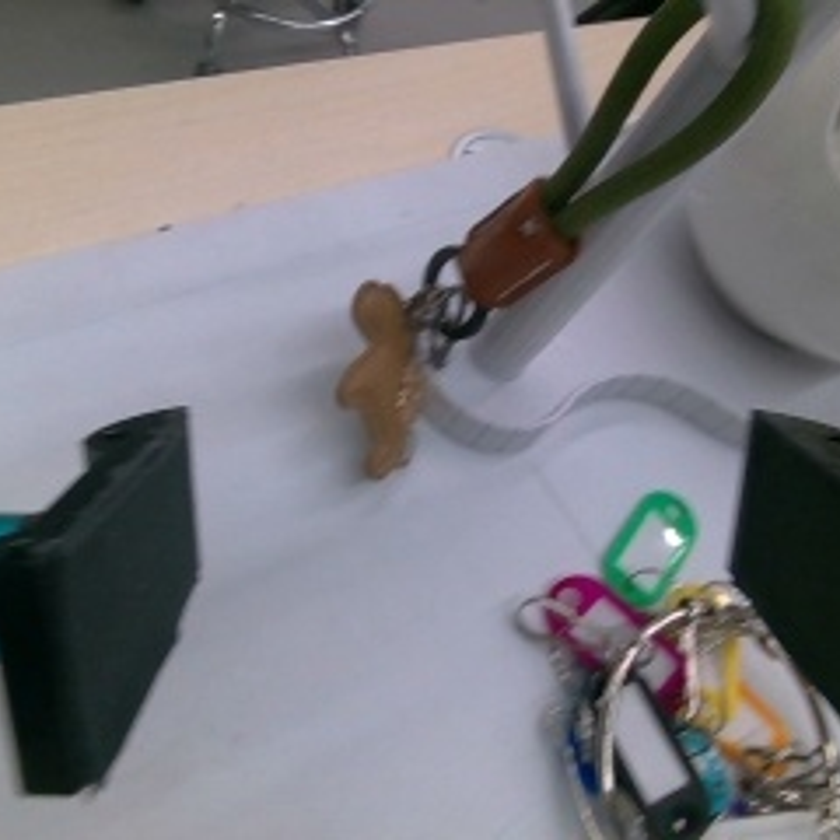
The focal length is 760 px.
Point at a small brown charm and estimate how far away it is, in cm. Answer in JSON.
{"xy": [379, 390], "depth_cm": 21.8}
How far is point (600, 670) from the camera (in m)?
0.21
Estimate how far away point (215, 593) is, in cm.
20.1
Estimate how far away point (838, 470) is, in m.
0.09
